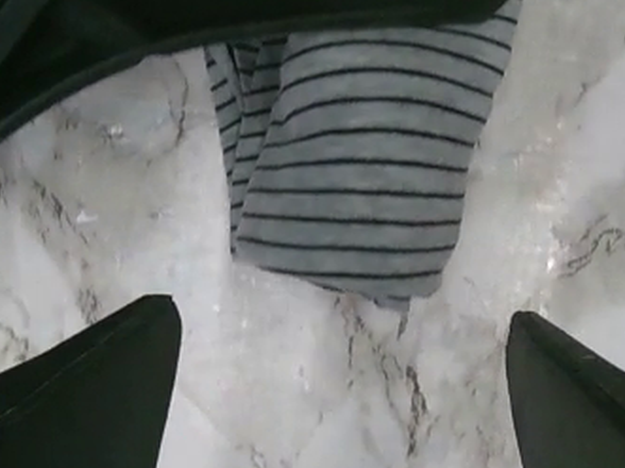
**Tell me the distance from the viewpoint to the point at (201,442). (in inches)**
9.4 in or so.

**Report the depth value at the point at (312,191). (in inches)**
It's roughly 6.3 in from the lens.

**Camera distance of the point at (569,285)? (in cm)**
About 21.5 cm from the camera.

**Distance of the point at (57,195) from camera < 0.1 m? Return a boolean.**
False

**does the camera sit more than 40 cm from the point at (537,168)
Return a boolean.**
False

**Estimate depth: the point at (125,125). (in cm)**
Roughly 21.5 cm.

